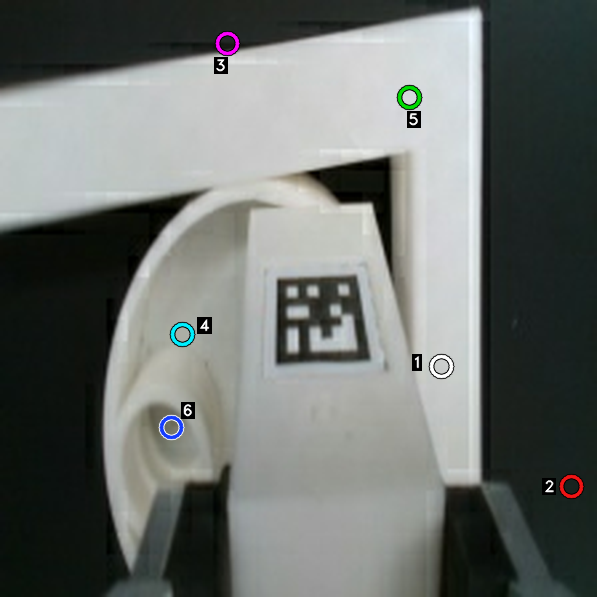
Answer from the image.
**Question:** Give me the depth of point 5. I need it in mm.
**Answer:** 126

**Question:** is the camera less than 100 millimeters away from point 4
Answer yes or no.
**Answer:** no

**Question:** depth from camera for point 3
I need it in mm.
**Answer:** 145

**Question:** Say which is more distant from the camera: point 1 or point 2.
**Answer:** point 2

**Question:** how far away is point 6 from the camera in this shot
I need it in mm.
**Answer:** 161

